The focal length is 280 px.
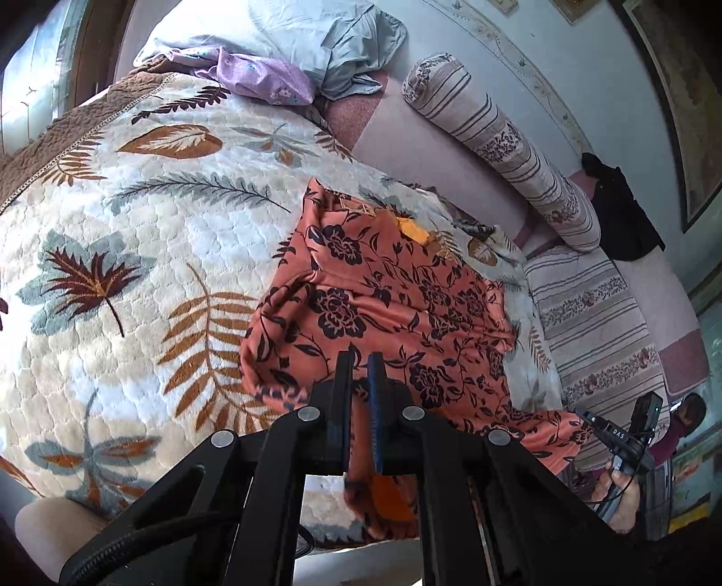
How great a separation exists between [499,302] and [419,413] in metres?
0.537

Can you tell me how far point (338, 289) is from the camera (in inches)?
13.15

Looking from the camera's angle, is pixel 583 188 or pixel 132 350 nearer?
pixel 132 350

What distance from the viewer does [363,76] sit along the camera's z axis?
0.518 meters

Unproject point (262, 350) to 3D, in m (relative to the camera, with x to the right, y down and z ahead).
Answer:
(-0.087, 0.050, 0.240)

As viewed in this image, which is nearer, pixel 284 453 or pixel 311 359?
pixel 284 453

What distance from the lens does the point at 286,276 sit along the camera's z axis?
0.293 meters

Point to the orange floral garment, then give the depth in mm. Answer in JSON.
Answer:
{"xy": [384, 307], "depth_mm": 359}

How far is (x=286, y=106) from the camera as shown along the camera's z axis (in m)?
0.497

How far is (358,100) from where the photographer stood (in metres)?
0.545

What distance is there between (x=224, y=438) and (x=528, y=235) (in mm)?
1075

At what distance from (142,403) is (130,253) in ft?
0.503

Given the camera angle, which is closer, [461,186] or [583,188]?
[461,186]

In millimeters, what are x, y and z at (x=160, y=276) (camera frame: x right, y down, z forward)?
(-198, -19, 228)

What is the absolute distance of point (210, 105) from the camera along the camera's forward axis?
0.401m

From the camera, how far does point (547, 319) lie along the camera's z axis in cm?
73.9

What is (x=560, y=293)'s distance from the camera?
735 mm

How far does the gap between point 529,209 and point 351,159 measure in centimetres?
64.7

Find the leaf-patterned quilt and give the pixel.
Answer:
(113, 253)
